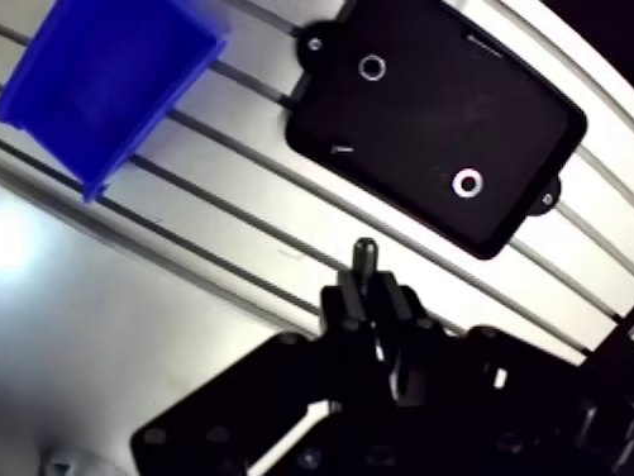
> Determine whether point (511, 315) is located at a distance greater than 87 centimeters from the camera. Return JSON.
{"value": false}
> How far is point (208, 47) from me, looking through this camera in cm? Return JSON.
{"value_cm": 26.4}
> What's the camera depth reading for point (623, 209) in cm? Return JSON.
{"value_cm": 38.2}
